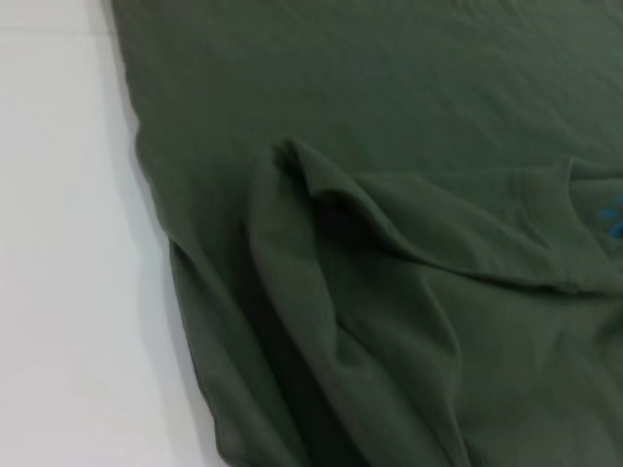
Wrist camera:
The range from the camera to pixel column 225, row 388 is 20.3 cm.
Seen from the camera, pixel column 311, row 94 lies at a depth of 32.4 cm.
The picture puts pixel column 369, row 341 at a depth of 23.3 cm.
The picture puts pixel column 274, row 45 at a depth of 34.2 cm.
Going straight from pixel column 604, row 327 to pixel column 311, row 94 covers 18.9 cm.
